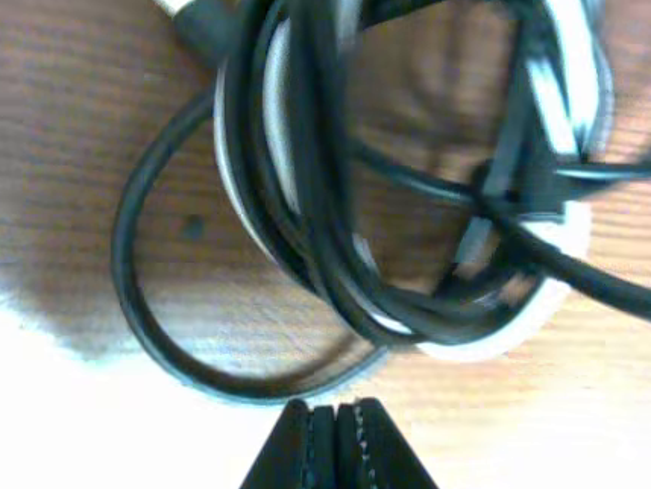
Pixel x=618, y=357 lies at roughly 174 millimetres from the camera.
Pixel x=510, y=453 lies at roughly 164 millimetres from the camera.
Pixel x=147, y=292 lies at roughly 114 millimetres from the camera.
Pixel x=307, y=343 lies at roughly 130 millimetres from the camera.
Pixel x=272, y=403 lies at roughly 129 millimetres from the camera.
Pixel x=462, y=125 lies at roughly 135 millimetres from the camera.
